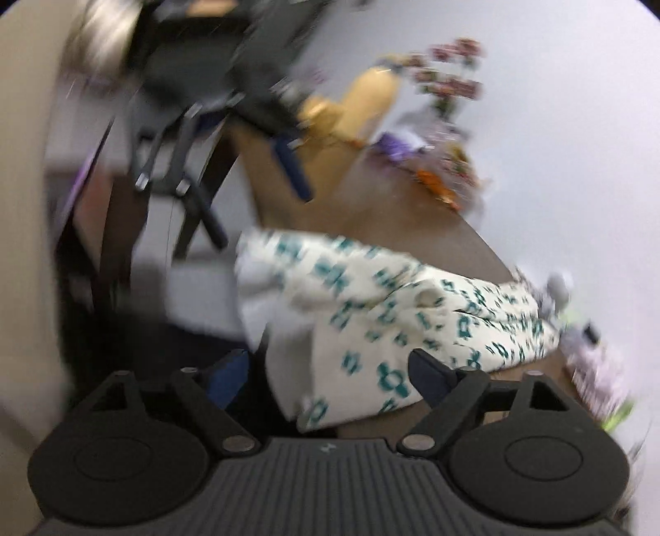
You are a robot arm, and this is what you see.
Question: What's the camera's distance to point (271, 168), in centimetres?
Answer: 39.3 centimetres

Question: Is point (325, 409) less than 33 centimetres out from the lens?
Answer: yes

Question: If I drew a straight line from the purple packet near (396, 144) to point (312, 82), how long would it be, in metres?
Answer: 1.656 metres

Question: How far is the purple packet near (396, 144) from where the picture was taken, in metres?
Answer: 0.974 metres

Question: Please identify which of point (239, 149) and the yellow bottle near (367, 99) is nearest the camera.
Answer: point (239, 149)

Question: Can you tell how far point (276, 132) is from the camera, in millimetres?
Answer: 227 millimetres

